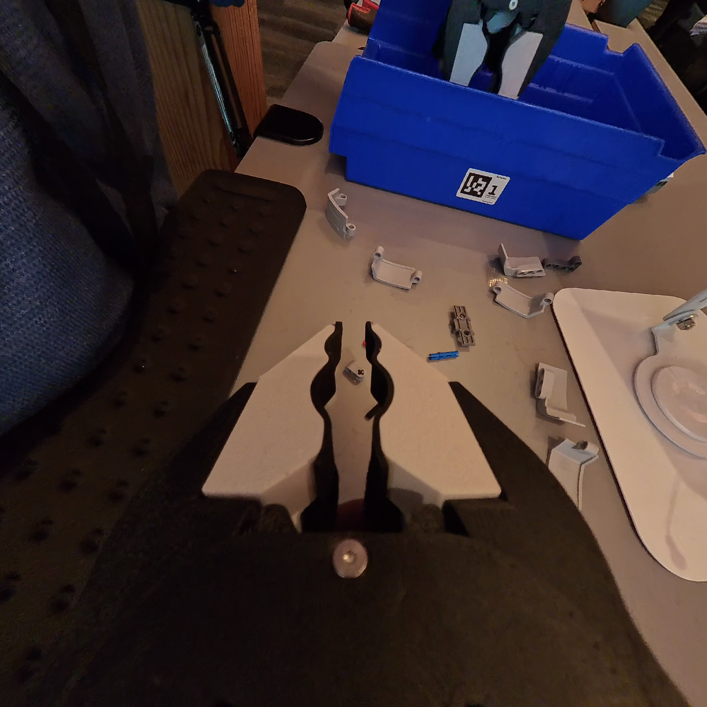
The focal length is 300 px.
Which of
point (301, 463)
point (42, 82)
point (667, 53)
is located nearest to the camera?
point (301, 463)

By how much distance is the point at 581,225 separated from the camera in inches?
11.95

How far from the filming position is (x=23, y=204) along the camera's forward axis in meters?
0.118

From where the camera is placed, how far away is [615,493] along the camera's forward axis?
20.5 cm

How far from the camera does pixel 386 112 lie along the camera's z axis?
0.245 m

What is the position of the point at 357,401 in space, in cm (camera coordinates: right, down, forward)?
(0.3, 3.4, 20.9)

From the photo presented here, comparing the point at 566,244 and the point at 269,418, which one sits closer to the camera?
the point at 269,418

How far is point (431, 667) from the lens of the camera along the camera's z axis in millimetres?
39

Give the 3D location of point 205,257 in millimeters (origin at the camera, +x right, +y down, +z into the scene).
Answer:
(-110, -71, 220)

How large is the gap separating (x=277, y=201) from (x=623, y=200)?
1.030ft

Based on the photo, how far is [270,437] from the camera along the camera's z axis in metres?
0.075

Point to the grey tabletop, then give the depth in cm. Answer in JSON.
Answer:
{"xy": [306, 287], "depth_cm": 24.7}

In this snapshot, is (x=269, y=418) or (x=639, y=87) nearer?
(x=269, y=418)

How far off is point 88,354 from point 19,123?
10.1 centimetres

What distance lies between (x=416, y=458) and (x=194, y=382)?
0.155 meters

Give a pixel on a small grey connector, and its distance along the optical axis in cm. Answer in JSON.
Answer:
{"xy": [355, 370], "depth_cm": 21.2}

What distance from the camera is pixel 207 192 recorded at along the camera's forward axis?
25.1 cm

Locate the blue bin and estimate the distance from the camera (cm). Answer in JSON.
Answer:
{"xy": [497, 145], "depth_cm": 25.0}

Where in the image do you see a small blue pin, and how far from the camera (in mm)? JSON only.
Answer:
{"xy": [443, 355], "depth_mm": 230}

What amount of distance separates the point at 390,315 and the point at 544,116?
188 millimetres

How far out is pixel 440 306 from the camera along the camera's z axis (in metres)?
0.258

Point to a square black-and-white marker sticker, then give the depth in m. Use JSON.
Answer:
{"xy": [482, 186], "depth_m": 0.287}

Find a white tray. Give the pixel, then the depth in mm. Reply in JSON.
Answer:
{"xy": [612, 382], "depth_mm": 242}
